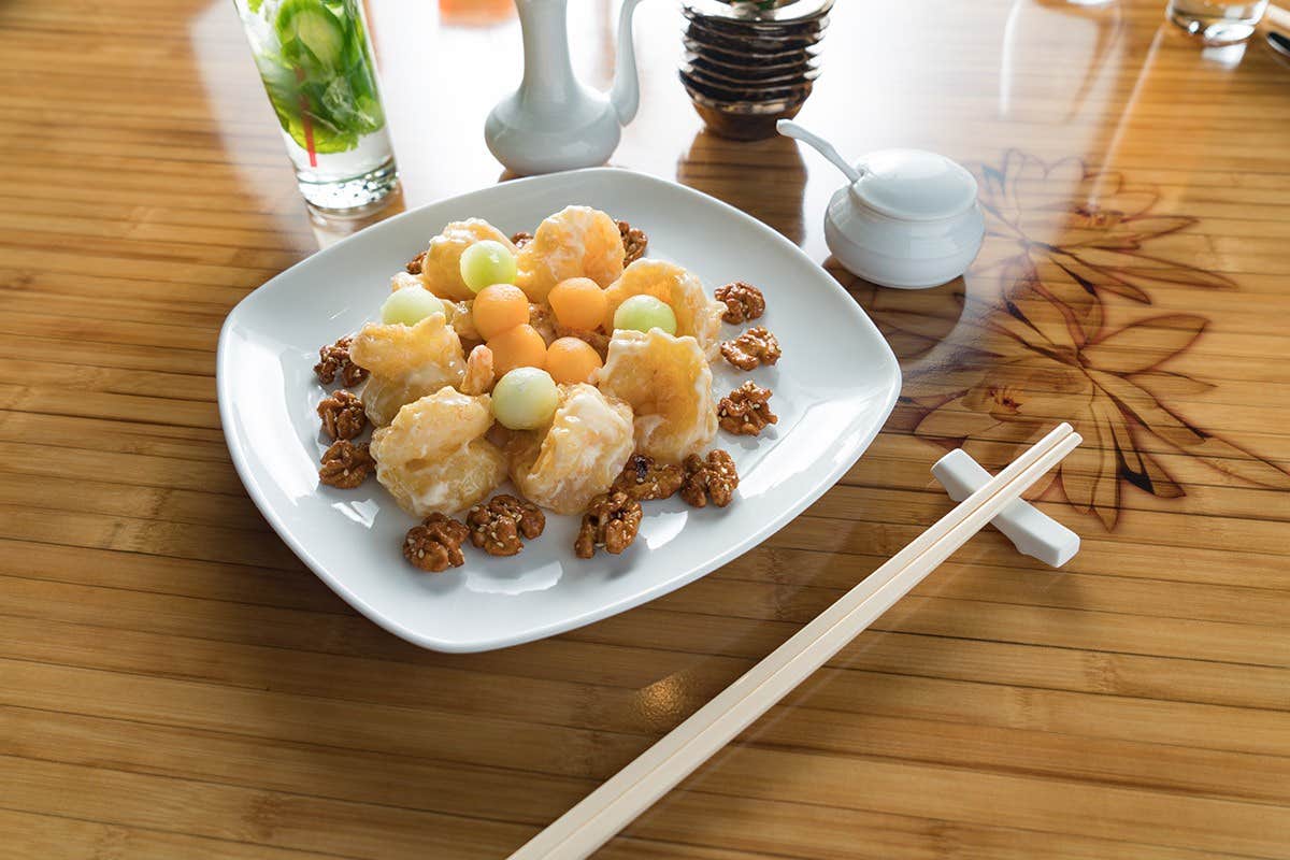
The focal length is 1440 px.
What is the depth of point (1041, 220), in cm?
71.5
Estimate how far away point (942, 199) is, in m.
0.636
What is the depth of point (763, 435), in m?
0.577
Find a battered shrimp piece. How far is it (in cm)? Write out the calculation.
Position in the image: (662, 391)
Edge pixels: (628, 330), (694, 452)
Apparent size = sqrt((694 - 628)^2 + (452 - 330)^2) = 139 px
Physical size: about 5.3 cm
Distance from the camera = focal length * physical size / apparent size = 1440 * 5.3 / 139 = 54.9 cm
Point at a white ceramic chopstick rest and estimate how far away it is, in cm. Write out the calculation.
Position in the image: (1011, 517)
Edge pixels: (936, 460), (1071, 558)
Apparent size = sqrt((1071 - 936)^2 + (558 - 460)^2) = 167 px
Physical size: about 6.4 cm
Distance from the camera = focal length * physical size / apparent size = 1440 * 6.4 / 167 = 55.2 cm
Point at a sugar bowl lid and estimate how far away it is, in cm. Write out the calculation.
Position in the image: (915, 185)
Edge pixels: (858, 180), (975, 192)
Apparent size = sqrt((975 - 858)^2 + (192 - 180)^2) = 118 px
Physical size: about 5.3 cm
Distance from the camera = focal length * physical size / apparent size = 1440 * 5.3 / 118 = 64.7 cm
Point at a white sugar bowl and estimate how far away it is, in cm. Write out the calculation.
Position in the image: (903, 217)
Edge pixels: (782, 129), (980, 243)
Apparent size = sqrt((980 - 782)^2 + (243 - 129)^2) = 228 px
Physical size: about 10.3 cm
Distance from the camera = focal length * physical size / apparent size = 1440 * 10.3 / 228 = 65.1 cm
